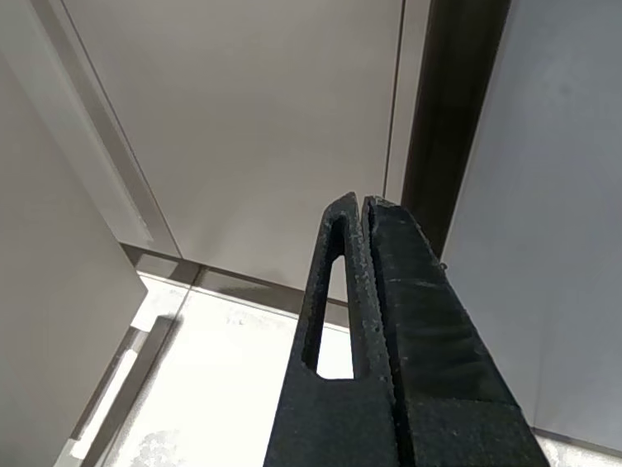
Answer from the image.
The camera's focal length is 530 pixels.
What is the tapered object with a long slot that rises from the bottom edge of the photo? a gripper finger
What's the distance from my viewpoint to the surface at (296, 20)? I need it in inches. 17.1
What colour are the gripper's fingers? The gripper's fingers are black.
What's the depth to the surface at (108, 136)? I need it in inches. 25.8
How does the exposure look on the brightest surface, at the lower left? overexposed, nearly washed out
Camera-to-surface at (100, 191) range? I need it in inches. 30.9
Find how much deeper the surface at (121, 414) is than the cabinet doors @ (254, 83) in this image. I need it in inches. 14.2
